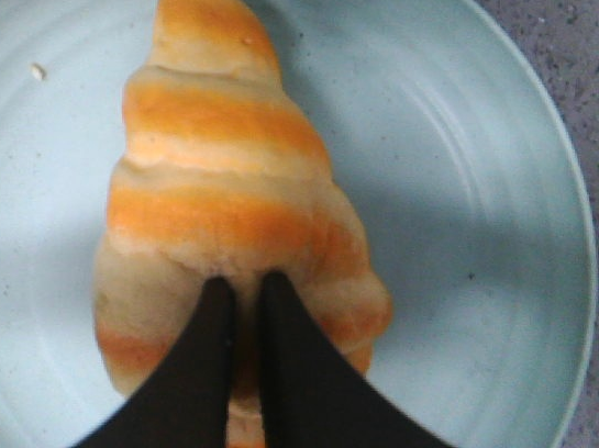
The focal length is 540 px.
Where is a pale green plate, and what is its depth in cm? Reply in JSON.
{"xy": [439, 123], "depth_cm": 16.6}
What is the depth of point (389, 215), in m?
0.17
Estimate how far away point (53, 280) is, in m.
0.15
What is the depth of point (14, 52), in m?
0.15
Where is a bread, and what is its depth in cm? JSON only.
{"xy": [223, 190], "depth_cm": 11.8}
